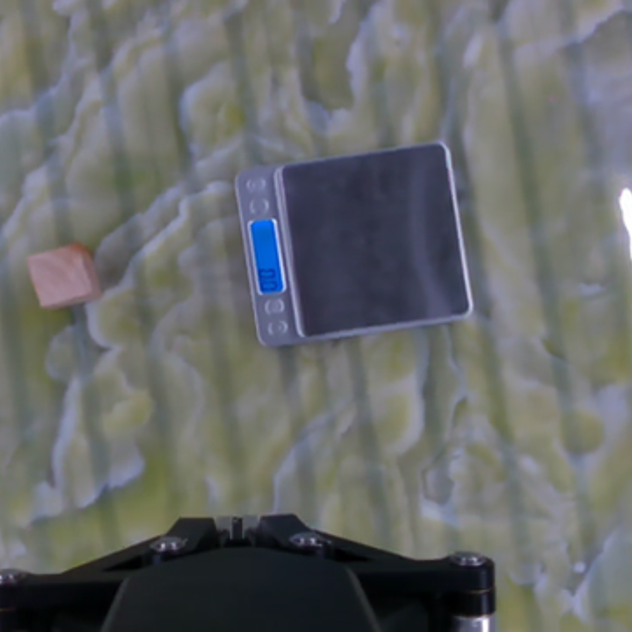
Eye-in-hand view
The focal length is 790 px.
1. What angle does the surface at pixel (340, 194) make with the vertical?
88 deg
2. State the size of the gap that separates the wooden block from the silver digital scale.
8.6 centimetres
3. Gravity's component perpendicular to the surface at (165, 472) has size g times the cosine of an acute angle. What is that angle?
0 deg
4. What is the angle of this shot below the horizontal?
84 deg
